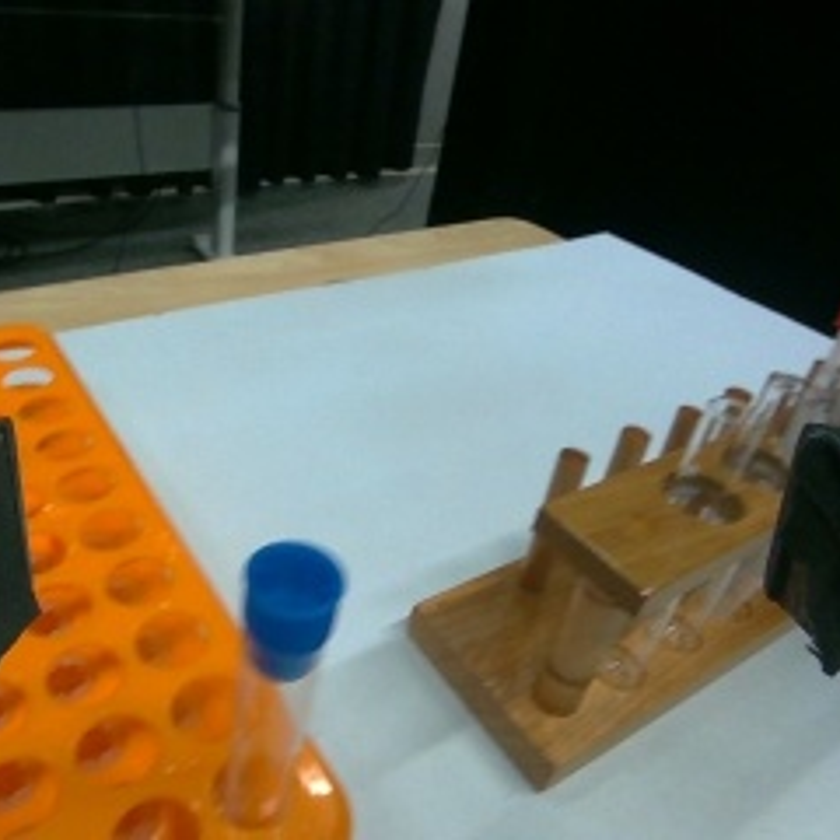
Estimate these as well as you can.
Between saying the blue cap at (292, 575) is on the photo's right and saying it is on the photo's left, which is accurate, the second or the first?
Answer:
the second
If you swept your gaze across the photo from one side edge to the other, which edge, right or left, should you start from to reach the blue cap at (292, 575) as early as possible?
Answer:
left
